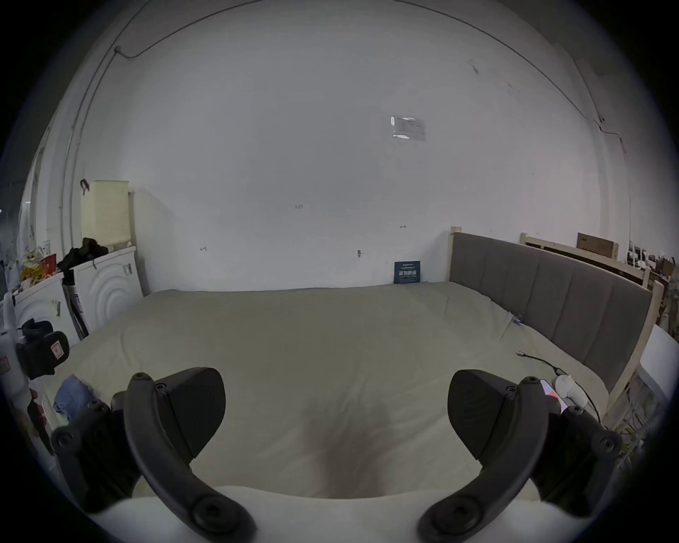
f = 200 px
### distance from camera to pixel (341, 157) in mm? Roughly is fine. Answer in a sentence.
The distance between the lens and pixel (341, 157) is 1026 mm.

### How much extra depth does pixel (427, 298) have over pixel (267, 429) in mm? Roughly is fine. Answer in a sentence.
Pixel (427, 298) is farther from the camera than pixel (267, 429) by 606 mm.

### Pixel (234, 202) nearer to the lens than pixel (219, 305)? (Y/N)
N

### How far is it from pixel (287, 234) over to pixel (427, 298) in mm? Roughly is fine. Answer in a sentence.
Pixel (287, 234) and pixel (427, 298) are 828 mm apart.

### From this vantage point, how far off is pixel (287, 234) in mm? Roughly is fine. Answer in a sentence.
The scene depth at pixel (287, 234) is 1118 mm.

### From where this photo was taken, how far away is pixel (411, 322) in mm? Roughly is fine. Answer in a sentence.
From where the picture was taken, pixel (411, 322) is about 709 mm away.

